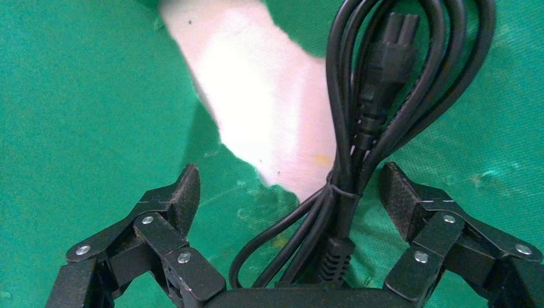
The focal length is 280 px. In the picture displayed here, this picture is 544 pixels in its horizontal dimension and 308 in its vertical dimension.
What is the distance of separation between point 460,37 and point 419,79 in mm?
21

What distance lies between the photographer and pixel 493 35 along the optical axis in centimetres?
10.9

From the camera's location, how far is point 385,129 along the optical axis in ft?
0.39

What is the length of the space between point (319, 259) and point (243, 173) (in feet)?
0.21

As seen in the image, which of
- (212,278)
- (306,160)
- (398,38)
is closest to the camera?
(212,278)

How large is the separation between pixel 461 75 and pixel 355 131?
48 millimetres

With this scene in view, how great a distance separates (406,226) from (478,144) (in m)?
0.05

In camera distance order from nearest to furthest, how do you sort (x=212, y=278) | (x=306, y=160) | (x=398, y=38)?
(x=212, y=278) → (x=398, y=38) → (x=306, y=160)

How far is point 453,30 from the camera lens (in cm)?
10.7

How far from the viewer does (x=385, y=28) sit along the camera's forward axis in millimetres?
112

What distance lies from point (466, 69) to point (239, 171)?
0.394ft

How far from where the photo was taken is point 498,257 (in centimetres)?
9.1

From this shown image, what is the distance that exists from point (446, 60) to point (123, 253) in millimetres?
141

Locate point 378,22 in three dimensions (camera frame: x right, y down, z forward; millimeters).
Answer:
(44, -56, 114)

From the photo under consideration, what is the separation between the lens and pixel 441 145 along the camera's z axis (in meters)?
0.13

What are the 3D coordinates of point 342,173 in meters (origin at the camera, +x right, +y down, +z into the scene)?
(0.032, 0.007, 0.126)

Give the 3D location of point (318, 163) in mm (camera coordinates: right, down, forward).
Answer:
(25, 3, 150)

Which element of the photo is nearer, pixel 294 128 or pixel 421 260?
pixel 421 260

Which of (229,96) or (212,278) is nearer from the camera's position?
(212,278)

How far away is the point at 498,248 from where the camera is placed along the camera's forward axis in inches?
3.61

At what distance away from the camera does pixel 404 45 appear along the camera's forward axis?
10.9 centimetres

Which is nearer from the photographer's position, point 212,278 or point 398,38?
point 212,278

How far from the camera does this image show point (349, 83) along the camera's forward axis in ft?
0.40
